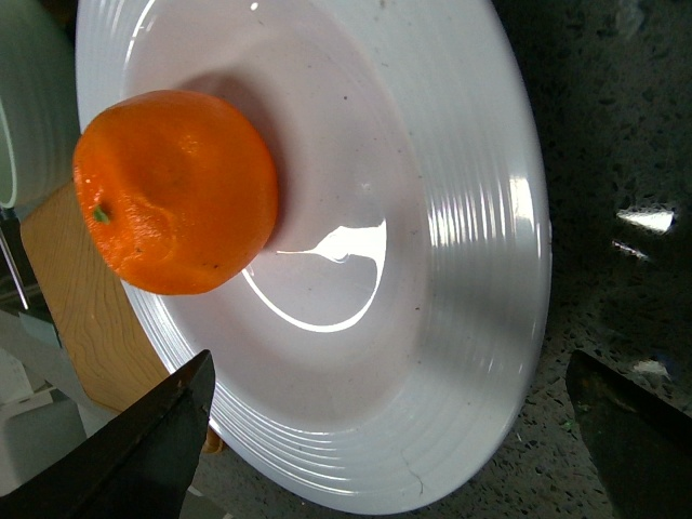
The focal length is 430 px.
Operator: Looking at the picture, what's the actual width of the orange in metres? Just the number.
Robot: 0.072
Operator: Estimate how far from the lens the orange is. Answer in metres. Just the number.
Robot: 0.134
